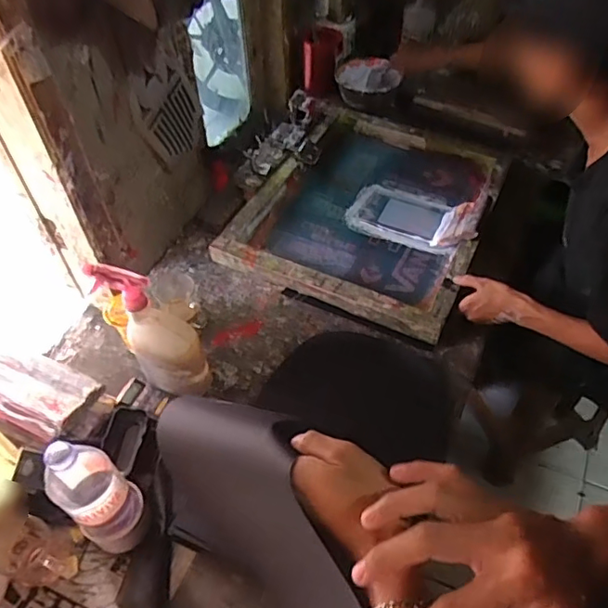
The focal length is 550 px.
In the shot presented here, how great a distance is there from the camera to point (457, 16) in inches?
55.26

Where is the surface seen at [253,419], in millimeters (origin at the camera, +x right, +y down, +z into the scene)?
(-42, 101, 480)

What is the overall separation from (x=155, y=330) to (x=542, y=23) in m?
0.73

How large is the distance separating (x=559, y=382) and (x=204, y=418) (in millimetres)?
793

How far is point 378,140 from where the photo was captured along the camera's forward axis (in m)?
1.29

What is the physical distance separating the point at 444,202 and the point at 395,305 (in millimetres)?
340

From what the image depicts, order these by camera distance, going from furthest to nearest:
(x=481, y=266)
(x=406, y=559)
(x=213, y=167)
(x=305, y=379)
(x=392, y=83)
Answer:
(x=481, y=266), (x=392, y=83), (x=213, y=167), (x=305, y=379), (x=406, y=559)

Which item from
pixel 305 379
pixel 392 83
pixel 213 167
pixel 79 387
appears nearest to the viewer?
pixel 79 387

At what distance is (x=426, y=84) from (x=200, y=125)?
566 mm

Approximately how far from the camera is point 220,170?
3.963 feet

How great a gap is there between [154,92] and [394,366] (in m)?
0.63

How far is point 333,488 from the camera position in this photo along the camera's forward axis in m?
0.35

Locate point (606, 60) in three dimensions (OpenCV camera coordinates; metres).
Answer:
(0.501, -0.400, 0.880)

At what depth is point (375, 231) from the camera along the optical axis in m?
1.13

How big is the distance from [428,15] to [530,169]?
0.45 metres

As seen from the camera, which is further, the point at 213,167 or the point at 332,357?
the point at 213,167

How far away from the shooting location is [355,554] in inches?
13.42

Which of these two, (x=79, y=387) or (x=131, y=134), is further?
(x=131, y=134)

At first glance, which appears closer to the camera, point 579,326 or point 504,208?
point 579,326

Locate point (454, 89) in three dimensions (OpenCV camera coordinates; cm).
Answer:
(36.7, -51.4, 131.7)

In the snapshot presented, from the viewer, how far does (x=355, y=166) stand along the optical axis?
1.23 meters

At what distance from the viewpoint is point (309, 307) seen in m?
0.99

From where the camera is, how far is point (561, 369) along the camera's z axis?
1.03 metres
